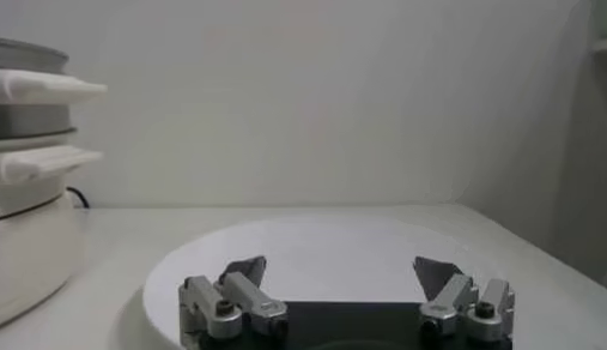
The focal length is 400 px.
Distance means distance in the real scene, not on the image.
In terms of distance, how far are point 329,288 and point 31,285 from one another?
0.860 ft

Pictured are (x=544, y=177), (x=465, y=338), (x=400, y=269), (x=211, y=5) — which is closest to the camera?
(x=465, y=338)

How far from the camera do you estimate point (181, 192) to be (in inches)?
27.79

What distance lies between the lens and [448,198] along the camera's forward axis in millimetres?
746

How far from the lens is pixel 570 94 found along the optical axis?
0.722 metres

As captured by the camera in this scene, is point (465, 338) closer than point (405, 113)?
Yes

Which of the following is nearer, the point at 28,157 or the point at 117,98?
the point at 28,157

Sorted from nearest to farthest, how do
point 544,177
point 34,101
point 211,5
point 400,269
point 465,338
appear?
1. point 465,338
2. point 34,101
3. point 400,269
4. point 211,5
5. point 544,177

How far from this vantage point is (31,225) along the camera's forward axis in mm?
346

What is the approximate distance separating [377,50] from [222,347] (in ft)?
2.048

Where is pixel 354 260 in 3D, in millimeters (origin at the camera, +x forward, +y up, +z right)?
(442, -96, 58)

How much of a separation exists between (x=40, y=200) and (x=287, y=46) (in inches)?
17.29

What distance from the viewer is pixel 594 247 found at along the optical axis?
0.798 meters

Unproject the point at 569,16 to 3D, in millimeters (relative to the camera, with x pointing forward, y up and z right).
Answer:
(691, 289, 484)

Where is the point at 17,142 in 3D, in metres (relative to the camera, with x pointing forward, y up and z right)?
(0.319, 0.026, -0.225)

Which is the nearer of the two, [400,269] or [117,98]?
[400,269]

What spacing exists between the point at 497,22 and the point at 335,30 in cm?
29.1

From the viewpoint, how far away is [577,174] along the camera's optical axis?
2.490ft

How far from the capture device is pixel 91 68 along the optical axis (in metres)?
0.654

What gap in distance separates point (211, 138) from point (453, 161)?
0.444 meters

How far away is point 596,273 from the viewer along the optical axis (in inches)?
31.95

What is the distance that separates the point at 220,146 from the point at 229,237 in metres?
0.281

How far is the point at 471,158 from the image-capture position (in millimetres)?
733
